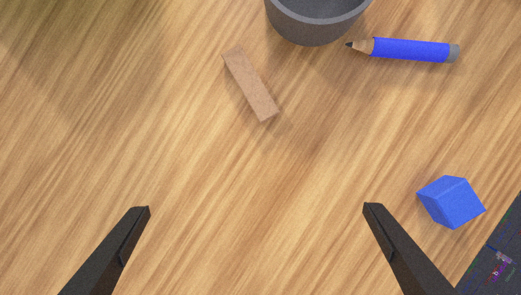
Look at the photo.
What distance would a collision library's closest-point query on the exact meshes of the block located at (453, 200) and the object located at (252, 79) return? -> about 13.2 cm
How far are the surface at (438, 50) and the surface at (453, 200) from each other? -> about 11.6 cm
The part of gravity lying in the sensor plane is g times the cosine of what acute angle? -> about 87°
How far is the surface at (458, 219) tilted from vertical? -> about 90°
